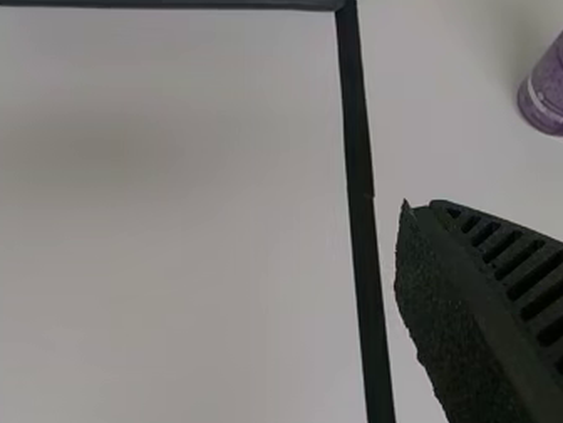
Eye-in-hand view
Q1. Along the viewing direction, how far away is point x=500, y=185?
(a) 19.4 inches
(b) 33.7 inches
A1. a

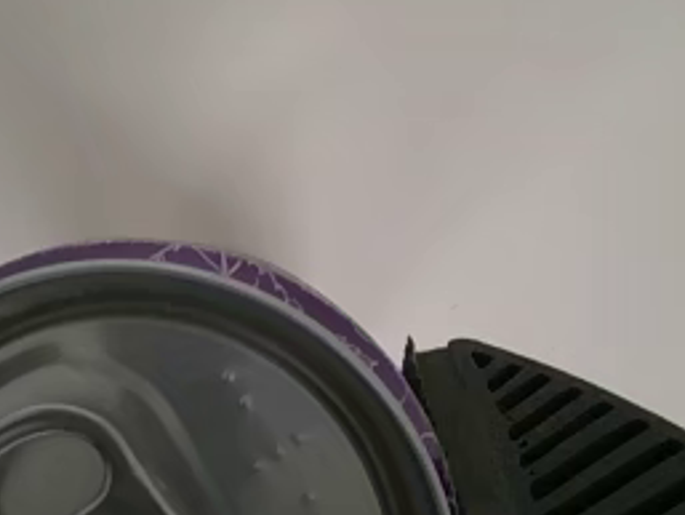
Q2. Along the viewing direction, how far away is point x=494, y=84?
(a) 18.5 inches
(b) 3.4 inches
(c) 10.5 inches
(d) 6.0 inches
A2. c

